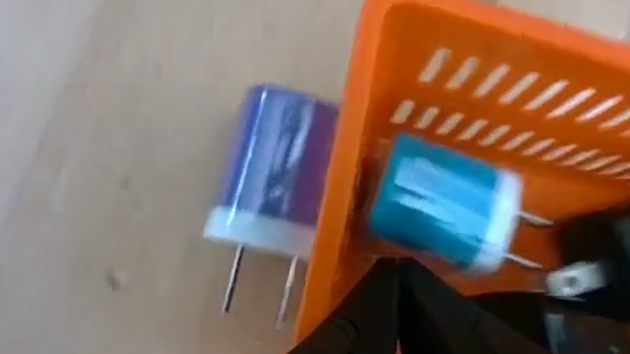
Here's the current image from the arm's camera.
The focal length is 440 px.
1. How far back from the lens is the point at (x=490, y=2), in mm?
164 mm
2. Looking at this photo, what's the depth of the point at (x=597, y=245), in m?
0.135 m
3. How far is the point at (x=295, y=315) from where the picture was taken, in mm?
123 mm
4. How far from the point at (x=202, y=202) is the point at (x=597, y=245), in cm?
12.5 cm
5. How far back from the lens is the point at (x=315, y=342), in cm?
6.3 cm
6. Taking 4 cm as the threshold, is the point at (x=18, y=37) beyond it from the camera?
yes
